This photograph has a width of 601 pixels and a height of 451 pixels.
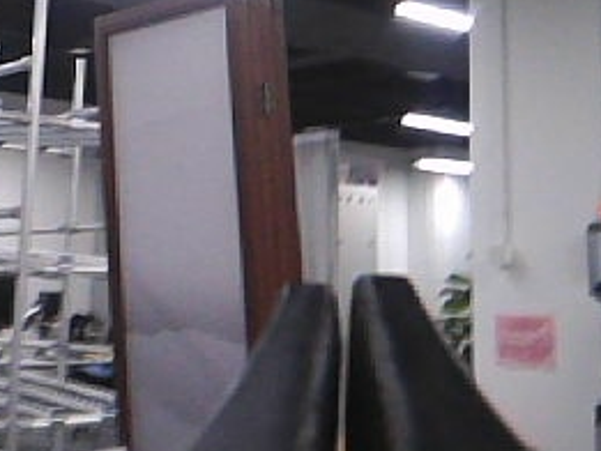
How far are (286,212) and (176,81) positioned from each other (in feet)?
1.568

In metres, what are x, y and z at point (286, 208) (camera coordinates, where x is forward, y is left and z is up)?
(1.967, 0.024, 0.030)

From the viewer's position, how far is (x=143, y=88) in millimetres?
2352

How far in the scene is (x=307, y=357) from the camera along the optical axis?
99 millimetres

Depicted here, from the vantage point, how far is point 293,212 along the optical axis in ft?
5.692

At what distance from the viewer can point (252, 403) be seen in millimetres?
92

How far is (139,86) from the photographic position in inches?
93.17

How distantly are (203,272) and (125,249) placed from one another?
16.2 cm

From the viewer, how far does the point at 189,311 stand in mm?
2273

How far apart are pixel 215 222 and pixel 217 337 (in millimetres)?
216

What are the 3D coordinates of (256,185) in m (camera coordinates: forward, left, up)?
(2.111, 0.081, 0.074)

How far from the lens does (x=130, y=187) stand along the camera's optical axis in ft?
7.906

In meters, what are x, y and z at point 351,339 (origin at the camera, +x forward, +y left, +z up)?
(0.101, -0.004, -0.010)

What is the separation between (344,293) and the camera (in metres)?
0.111

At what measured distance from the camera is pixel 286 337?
10.5 cm

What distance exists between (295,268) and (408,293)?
2.052 m
